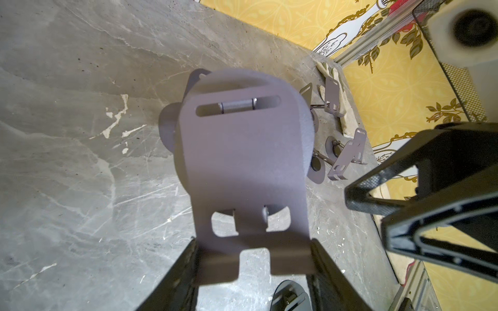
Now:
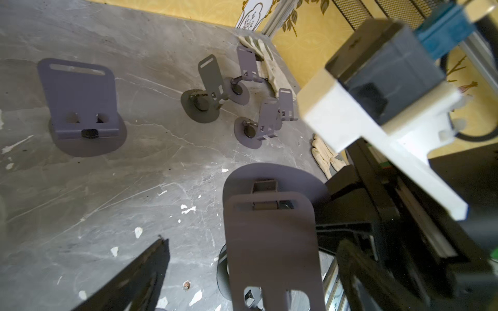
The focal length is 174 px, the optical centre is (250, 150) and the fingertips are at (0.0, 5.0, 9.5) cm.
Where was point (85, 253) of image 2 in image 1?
[166, 256]
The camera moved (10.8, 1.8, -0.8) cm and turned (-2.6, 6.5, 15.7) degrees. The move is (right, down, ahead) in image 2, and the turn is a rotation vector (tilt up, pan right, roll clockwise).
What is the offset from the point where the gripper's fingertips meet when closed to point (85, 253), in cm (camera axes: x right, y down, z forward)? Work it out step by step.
Match in image 1: (166, 256)
Lens distortion: small
With the camera's turn undone = (166, 256) rotated by (2.6, -6.5, -15.7) degrees = (176, 272)
Shift in x = 176 - 85 = 91 px
Pixels from centre = 176 - 250 = -74 px
Depth = (focal length * move right - pixels from centre * move ahead) / shift = (174 * 10.8 - (-74) * (-0.8)) / 91 = (1879.2 - 59.2) / 91 = 1820 / 91 = 20.0 cm
Right of the camera ≈ -18.9 cm
Down from the camera ≈ 11.0 cm
Offset = (right, down, depth) - fingertips = (-18.9, 11.0, 20.0) - (0.0, 5.0, 9.5) = (-18.9, 6.0, 10.5) cm
Would closing now pinch that exact spot? no
